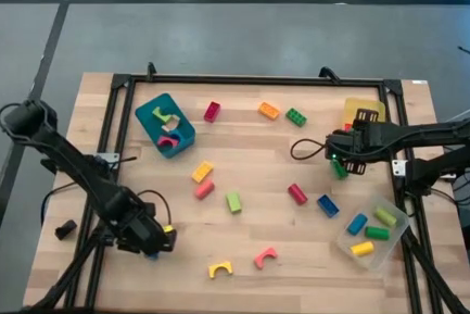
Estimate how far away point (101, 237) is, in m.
0.838
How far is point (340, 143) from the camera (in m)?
0.825
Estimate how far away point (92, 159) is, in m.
0.914
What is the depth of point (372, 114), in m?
0.917
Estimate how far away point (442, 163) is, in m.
0.843
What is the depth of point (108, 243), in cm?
83.5
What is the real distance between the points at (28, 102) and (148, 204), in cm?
35.8
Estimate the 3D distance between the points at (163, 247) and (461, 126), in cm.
70.3
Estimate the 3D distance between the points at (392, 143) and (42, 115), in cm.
73.9
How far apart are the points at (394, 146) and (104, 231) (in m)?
0.710
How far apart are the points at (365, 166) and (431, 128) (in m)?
0.258
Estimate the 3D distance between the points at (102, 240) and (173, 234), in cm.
17.1
